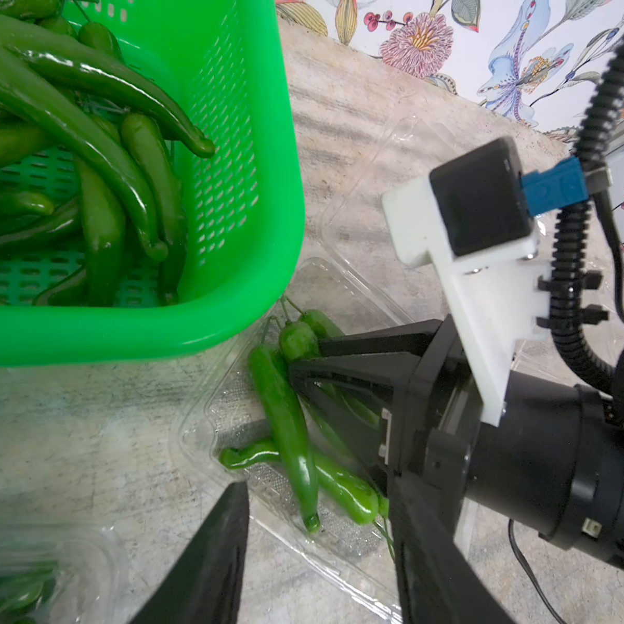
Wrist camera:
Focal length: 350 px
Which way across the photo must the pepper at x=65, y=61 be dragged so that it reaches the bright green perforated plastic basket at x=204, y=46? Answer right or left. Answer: right
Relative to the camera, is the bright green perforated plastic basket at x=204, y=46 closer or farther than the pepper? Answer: farther
